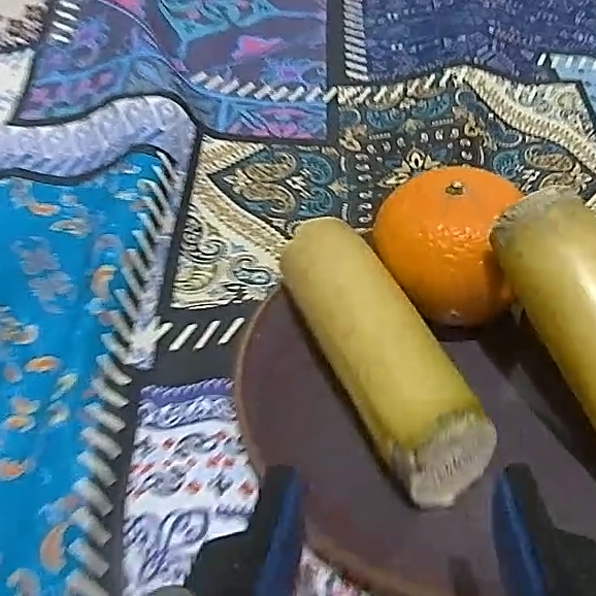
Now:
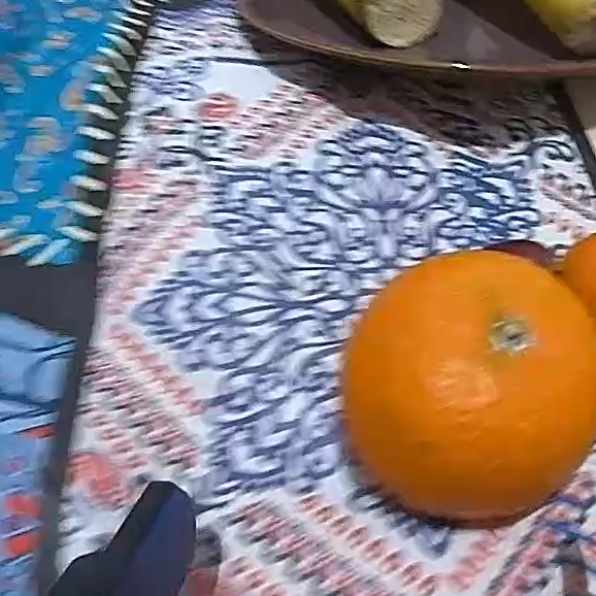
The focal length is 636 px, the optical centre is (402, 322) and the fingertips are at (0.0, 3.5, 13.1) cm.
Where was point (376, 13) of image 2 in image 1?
[419, 480]
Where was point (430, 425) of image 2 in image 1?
out of view
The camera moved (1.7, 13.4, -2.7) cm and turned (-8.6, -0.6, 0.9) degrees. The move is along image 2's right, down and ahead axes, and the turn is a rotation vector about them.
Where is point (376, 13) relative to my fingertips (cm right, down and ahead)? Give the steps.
Same point in image 1: (419, 480)
Lens distortion: too large to triangulate
Depth: about 21.7 cm
Right of the camera: about -1.0 cm
Down from the camera: about -11.5 cm
Offset = (right, down, depth) - fingertips = (-1.0, -11.5, 21.7) - (0.0, 3.5, 13.1) = (-1.0, -15.0, 8.6) cm
If I closed now, would that point be between the fingertips? no
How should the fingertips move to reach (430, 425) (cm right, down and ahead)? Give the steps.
Same point in image 1: out of view, so can't triangulate
Depth: about 12.5 cm
Right of the camera = (x - centre x) * depth / focal length = (430 - 402) * 12.5 / 636 = 0.6 cm
Down from the camera = (y - centre y) * depth / focal length = (425 - 322) * 12.5 / 636 = 2.0 cm
Offset = (right, down, depth) - fingertips = (0.6, 2.0, 12.5) - (0.0, 3.5, 13.1) = (0.6, -1.5, -0.6) cm
If I closed now, would that point be between the fingertips? maybe
